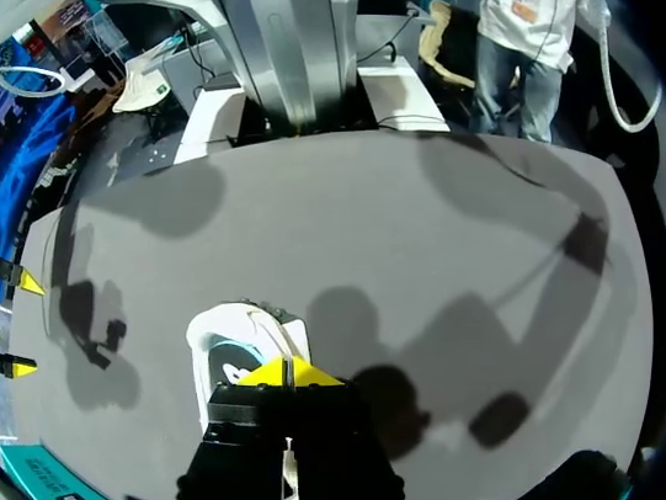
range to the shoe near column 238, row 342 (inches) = 6
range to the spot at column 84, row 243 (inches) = 13
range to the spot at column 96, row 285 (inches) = 12
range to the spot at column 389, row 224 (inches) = 12
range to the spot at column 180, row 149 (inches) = 27
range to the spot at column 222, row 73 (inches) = 32
